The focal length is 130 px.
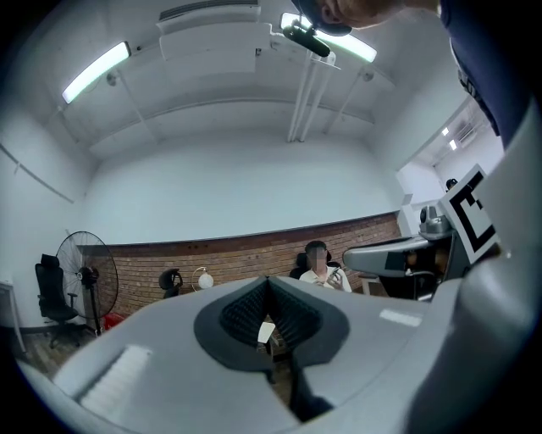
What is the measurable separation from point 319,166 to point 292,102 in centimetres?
107.5

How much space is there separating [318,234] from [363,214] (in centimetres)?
75.0

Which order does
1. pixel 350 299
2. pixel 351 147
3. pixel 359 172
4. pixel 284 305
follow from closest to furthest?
1. pixel 350 299
2. pixel 284 305
3. pixel 359 172
4. pixel 351 147

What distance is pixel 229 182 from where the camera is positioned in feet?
4.774

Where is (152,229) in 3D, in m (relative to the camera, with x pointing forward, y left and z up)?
(1.150, 1.299, -0.171)

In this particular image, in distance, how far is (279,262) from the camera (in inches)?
51.98

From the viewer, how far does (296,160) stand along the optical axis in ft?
5.629

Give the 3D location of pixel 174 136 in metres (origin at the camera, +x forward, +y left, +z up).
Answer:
(1.675, 1.588, 1.310)

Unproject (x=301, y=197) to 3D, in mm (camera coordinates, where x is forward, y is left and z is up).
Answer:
(1492, -395, 195)

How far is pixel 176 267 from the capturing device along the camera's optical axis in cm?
116.4

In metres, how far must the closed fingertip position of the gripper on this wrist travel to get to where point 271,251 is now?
1.294

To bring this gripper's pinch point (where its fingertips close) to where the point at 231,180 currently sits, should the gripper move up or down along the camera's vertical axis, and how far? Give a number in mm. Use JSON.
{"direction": "up", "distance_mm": 450}

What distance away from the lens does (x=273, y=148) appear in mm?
1745

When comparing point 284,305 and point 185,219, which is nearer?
point 284,305

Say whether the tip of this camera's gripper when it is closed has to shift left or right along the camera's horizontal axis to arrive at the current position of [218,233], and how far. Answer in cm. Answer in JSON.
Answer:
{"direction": "left", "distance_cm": 50.8}

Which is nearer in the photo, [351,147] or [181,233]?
[181,233]

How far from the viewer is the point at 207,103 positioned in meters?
1.361

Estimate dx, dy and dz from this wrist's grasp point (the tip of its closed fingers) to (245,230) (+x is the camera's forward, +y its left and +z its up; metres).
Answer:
(1.161, 0.239, -0.108)

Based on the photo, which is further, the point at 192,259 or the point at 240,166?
the point at 240,166

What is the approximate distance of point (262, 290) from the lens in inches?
3.79

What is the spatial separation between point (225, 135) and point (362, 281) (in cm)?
272.2

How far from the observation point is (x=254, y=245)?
1.359m

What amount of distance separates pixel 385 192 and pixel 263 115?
2447 millimetres

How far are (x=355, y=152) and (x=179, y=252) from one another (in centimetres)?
322.1

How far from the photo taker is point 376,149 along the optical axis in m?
2.032

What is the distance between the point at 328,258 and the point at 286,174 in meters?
1.114

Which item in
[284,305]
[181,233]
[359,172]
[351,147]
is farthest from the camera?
[351,147]
